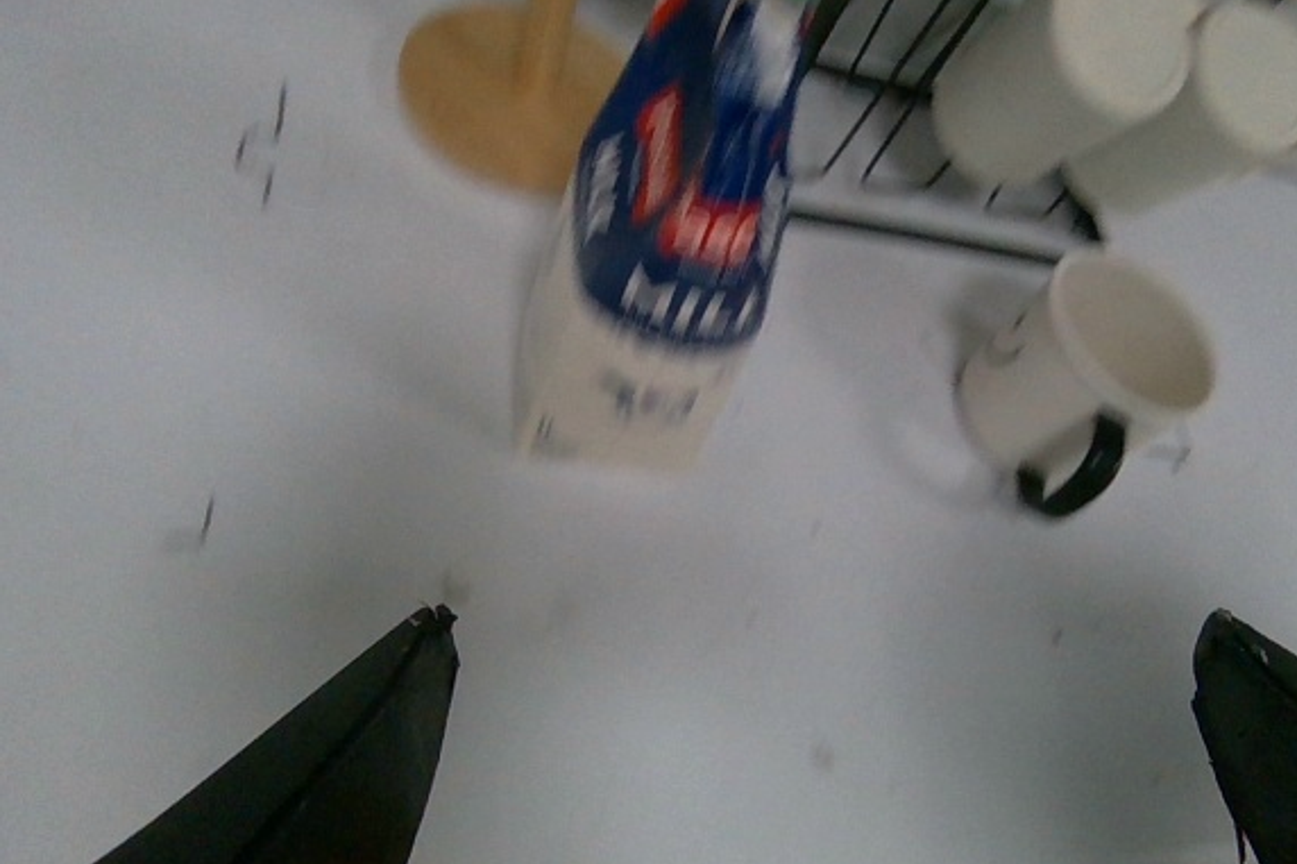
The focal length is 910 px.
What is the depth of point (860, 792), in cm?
35.1
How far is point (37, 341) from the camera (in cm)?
32.2
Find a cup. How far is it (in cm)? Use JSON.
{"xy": [1089, 379], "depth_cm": 38.0}
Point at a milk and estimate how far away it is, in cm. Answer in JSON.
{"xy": [670, 255], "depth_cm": 24.3}
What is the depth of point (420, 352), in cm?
37.3
